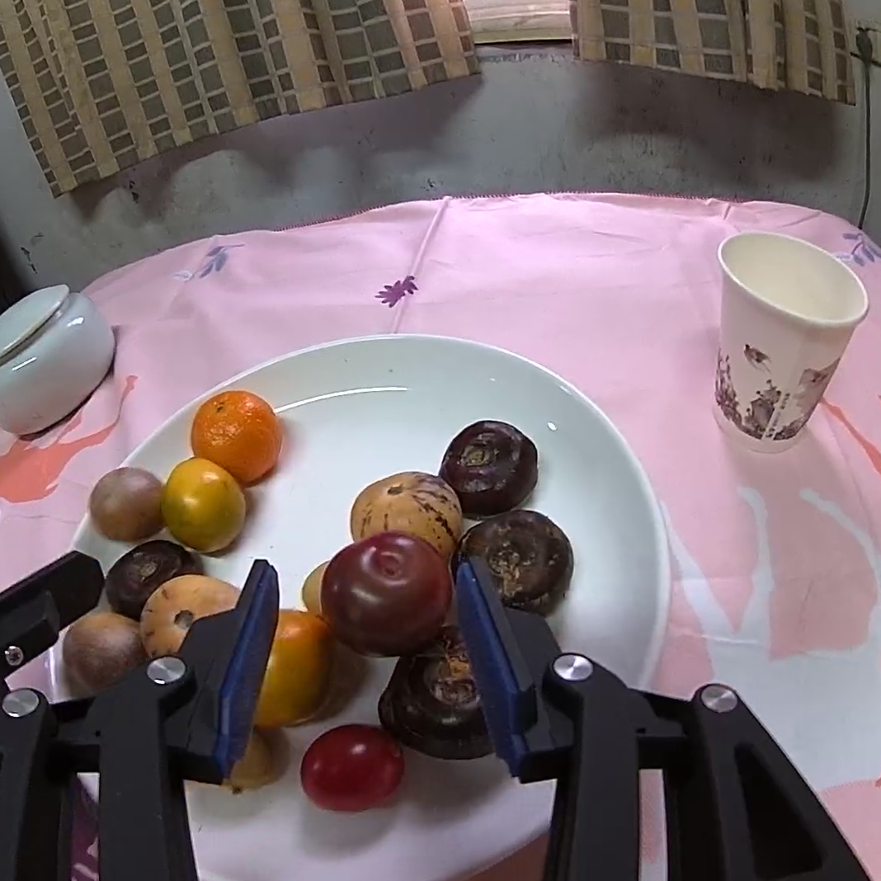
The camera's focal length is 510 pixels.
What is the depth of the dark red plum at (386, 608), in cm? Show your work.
True size ≈ 3.8 cm
Opposite edges: (386, 530), (386, 657)
Size in pixels = 657 − 530 = 127 px
Depth = focal length × true size / size in pixels = 510 × 3.8 / 127 = 15.3 cm
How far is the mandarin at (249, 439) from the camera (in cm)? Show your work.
True size ≈ 4.7 cm
Opposite edges: (198, 407), (278, 458)
Size in pixels = √((278 − 198)² + (458 − 407)²) = 95 px
Depth = focal length × true size / size in pixels = 510 × 4.7 / 95 = 25.2 cm
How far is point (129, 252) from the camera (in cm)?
104.5
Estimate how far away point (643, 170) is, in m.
0.67
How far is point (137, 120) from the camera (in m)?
0.75
